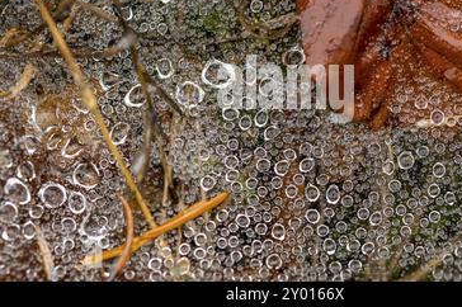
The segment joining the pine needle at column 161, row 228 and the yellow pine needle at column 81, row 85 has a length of 3.5 cm.
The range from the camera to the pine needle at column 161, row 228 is 18.7 cm.
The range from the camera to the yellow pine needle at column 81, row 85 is 17.2 cm.
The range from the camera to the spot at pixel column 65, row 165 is 19.1 cm.
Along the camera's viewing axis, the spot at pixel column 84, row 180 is 19.0 cm out.
